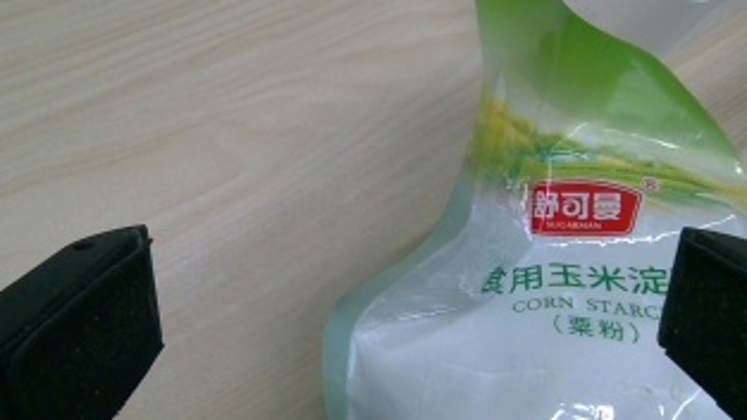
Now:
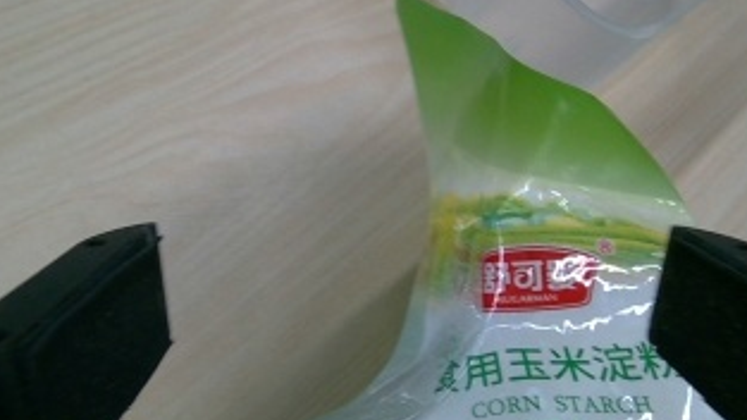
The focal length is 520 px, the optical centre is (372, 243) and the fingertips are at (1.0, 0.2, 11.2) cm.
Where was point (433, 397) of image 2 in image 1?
[479, 296]
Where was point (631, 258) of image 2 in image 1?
[674, 196]
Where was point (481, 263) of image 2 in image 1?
[532, 192]
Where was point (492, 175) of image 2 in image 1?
[548, 116]
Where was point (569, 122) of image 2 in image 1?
[624, 76]
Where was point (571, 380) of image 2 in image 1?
[605, 289]
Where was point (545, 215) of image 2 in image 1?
[596, 155]
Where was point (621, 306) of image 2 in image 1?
[661, 233]
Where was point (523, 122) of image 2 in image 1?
[578, 70]
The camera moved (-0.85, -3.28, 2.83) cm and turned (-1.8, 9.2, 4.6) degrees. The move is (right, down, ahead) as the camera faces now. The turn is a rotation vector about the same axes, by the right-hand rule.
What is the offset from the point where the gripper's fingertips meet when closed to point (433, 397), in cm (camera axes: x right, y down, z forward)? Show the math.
Same point in image 1: (479, 296)
Lens distortion: small
Without the rotation = (479, 296) rotated by (1.8, -9.2, -4.6) degrees = (397, 273)
Shift in y = 273 - 397 = -124 px
Pixels from centre = 273 - 243 = 30 px
Depth = (focal length · move down - pixels from centre · move ahead) / shift = (520 · (-3.28) - 30 · 2.83) / (-124) = (-1705.6 - 84.9) / (-124) = -1790.5 / (-124) = 14.4 cm
Right of the camera = (x - centre x) · depth / focal length = (433 - 372) · 14.4 / 520 = 1.7 cm
Down from the camera = (y - centre y) · depth / focal length = (397 - 243) · 14.4 / 520 = 4.3 cm
From the fingertips = (right, down, depth) - fingertips = (1.7, 4.3, 14.4) - (1.0, 0.2, 11.2) = (0.7, 4.1, 3.2) cm
Would closing now pinch that exact spot? no
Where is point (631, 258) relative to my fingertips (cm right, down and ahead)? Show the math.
Same point in image 1: (674, 196)
Lens distortion: small
Without the rotation = (674, 196) rotated by (1.8, -9.2, -4.6) degrees = (567, 164)
Shift in y = 164 - 258 = -94 px
Pixels from centre = 164 - 243 = -79 px
Depth = (focal length · move down - pixels from centre · move ahead) / shift = (520 · (-3.28) - (-79) · 2.83) / (-94) = (-1705.6 - (-223.57)) / (-94) = -1482.03 / (-94) = 15.8 cm
Right of the camera = (x - centre x) · depth / focal length = (631 - 372) · 15.8 / 520 = 7.9 cm
Down from the camera = (y - centre y) · depth / focal length = (258 - 243) · 15.8 / 520 = 0.5 cm
From the fingertips = (right, down, depth) - fingertips = (7.9, 0.5, 15.8) - (1.0, 0.2, 11.2) = (6.9, 0.3, 4.6) cm
Would closing now pinch that exact spot? no
